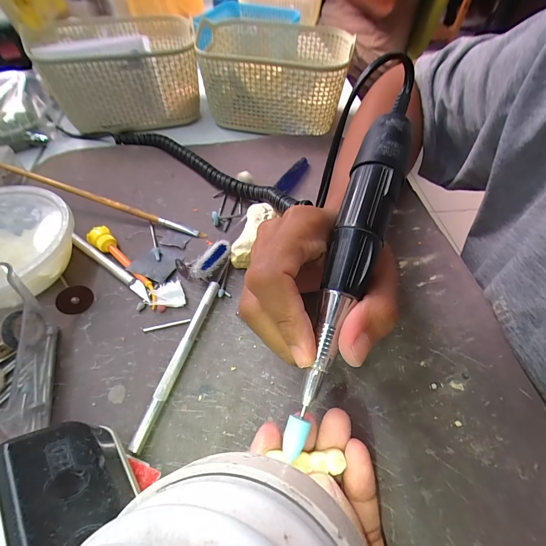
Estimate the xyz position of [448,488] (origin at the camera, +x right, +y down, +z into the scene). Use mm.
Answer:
(95, 117, 166)

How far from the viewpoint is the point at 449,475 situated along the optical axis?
0.557 ft

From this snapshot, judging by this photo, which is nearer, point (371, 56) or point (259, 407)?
point (259, 407)

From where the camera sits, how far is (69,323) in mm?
219

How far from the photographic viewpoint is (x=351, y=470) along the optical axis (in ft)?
0.43

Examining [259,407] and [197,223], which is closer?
[259,407]

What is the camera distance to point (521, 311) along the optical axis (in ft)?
0.69

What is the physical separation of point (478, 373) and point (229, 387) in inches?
6.47

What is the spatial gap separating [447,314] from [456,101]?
19.5 cm

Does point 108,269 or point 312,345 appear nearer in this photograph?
point 312,345

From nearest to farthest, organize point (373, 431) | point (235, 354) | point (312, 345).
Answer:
1. point (312, 345)
2. point (373, 431)
3. point (235, 354)

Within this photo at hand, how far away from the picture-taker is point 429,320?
0.743ft

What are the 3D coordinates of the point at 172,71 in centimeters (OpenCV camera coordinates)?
(-10.7, -21.6, 32.9)

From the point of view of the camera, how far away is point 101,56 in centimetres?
30.3

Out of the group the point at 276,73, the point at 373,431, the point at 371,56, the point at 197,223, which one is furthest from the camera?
the point at 371,56

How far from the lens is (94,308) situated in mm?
227

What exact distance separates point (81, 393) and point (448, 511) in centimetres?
21.9

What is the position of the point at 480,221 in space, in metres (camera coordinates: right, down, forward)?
(0.207, -0.052, 0.306)

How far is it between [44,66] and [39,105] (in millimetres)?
82

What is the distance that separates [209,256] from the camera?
233 millimetres

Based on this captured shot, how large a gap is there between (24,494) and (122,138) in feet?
1.09

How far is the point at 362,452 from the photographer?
5.25 inches

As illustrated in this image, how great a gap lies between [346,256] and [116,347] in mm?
167
